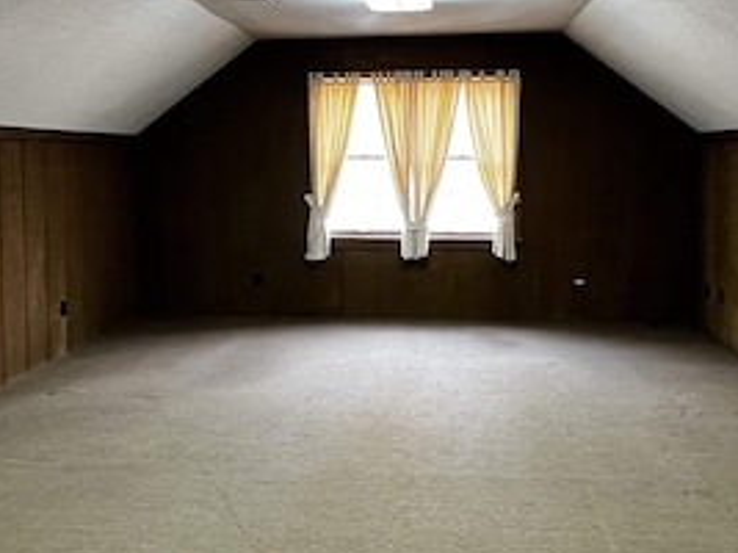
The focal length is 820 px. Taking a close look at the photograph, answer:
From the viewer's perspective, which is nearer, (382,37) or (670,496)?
(670,496)

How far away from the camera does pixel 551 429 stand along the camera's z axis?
4.05 meters

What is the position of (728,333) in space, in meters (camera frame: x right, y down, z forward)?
(2.54, 0.37, 5.86)

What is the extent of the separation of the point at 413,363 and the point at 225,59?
2938mm

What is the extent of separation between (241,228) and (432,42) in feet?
7.27

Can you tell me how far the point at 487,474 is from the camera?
3515 millimetres

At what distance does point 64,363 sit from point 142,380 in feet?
2.52

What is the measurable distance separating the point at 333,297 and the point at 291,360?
1556 millimetres

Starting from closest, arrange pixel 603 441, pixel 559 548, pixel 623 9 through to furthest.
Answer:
pixel 559 548, pixel 603 441, pixel 623 9

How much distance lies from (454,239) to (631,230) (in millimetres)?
1412

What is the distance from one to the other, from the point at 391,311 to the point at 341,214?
0.92 meters

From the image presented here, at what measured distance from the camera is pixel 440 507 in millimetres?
3200

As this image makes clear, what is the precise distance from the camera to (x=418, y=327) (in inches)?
255

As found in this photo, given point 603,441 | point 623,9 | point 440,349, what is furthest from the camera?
point 440,349

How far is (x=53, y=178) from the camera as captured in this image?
18.1 ft

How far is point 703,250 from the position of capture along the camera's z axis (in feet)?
21.0

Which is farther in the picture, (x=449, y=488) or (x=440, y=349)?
(x=440, y=349)

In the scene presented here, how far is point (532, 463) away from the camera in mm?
3630

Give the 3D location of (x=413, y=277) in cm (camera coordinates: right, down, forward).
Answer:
(37, -2, 683)

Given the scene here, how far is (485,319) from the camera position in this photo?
6733 mm

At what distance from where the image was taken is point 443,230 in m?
6.83

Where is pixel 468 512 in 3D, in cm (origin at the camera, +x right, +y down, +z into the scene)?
(37, 86, 315)
